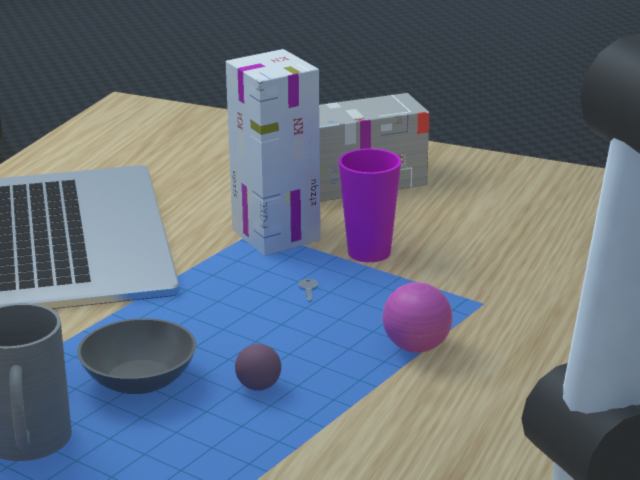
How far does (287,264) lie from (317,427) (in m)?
0.315

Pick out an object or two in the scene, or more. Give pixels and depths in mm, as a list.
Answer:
- box [274, 150]: 1565 mm
- ball [258, 367]: 1344 mm

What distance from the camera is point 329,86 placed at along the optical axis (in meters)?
3.823

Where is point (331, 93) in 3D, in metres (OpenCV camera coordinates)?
(0.029, -0.371, 3.778)

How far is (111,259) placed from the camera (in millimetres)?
1582

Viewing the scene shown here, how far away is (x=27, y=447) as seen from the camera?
123.8 cm

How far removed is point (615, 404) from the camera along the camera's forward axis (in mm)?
999

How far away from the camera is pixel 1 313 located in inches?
50.65

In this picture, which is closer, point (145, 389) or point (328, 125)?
point (145, 389)

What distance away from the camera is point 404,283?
1.553m

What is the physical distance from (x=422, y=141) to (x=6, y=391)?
26.69 inches

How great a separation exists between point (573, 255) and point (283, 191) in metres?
0.320

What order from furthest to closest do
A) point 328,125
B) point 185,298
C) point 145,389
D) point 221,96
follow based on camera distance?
point 221,96, point 328,125, point 185,298, point 145,389

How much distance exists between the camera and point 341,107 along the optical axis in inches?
68.78

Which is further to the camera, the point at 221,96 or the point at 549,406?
the point at 221,96

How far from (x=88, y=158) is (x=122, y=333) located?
49.0 centimetres

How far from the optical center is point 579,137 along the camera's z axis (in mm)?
3504

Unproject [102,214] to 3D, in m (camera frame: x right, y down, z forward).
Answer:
(-0.245, -0.029, 1.682)
